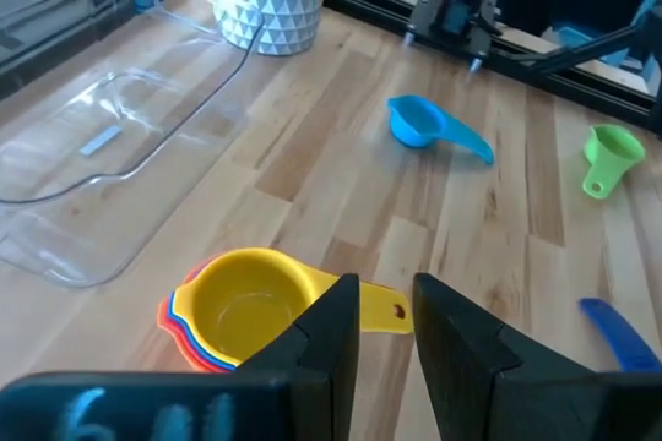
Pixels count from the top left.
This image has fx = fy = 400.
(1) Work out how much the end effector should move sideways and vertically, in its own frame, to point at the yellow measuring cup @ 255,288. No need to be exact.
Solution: 3 inches to the left, then 3 inches down.
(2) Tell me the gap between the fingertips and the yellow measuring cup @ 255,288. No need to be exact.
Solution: ~6 inches.
